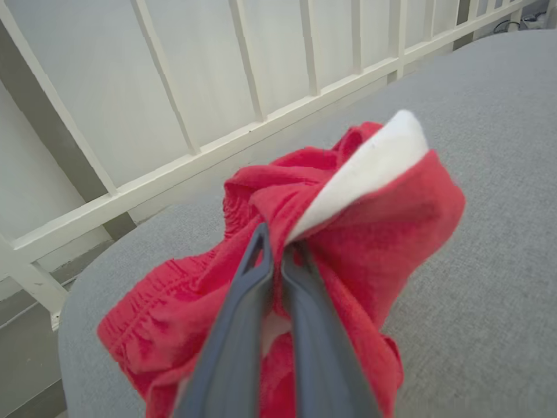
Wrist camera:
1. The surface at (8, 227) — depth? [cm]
Looks like 45.6 centimetres.
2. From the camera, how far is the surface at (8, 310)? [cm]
Estimated at 50.2 centimetres.
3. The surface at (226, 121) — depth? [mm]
Close to 636 millimetres.
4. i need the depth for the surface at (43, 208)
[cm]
Depth: 47.9 centimetres.
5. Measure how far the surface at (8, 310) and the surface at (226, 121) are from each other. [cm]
~57.6 centimetres
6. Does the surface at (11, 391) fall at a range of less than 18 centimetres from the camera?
no
